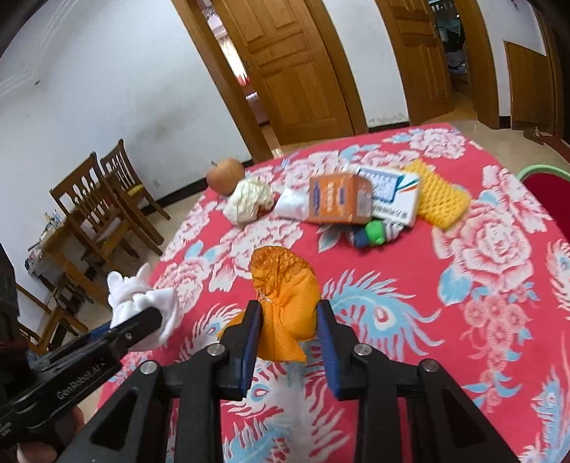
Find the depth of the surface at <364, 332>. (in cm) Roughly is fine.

The camera is 15 centimeters from the surface at <364, 332>.

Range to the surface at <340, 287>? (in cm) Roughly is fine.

Its depth is about 18 centimeters.

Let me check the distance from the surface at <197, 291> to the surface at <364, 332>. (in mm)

188 millimeters

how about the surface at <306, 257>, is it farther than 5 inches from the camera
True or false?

True.

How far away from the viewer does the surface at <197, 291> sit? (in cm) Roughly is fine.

The depth is 25 centimeters.

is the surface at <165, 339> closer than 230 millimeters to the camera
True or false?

True.

